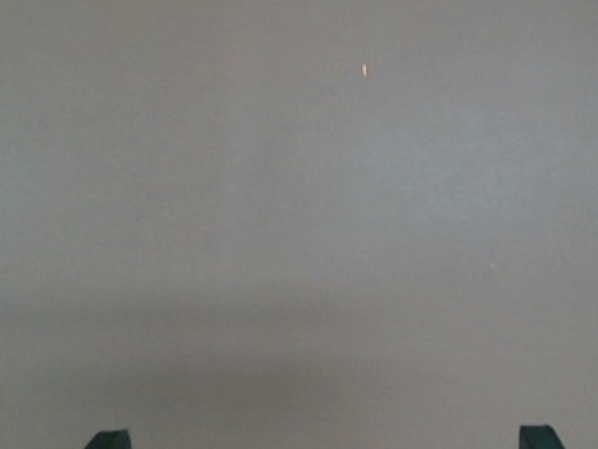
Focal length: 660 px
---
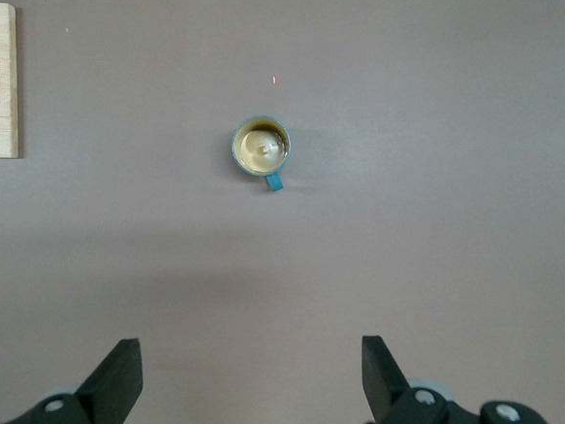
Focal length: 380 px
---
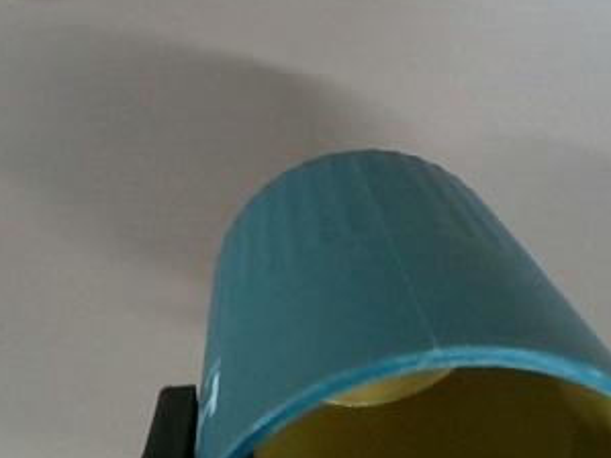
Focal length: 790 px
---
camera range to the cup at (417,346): 0.115 metres.
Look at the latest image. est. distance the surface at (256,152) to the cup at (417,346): 0.177 metres.
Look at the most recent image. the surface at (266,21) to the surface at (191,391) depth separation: 0.102 metres.
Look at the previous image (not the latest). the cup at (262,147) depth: 0.604 metres.
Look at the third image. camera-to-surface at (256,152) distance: 0.283 metres.
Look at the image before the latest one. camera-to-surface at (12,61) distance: 0.575 metres.
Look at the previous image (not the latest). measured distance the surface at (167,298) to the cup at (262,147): 0.295 metres.
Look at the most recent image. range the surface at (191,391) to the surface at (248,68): 0.141 metres.
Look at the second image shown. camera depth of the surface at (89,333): 0.628 metres.
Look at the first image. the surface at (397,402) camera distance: 0.644 metres.
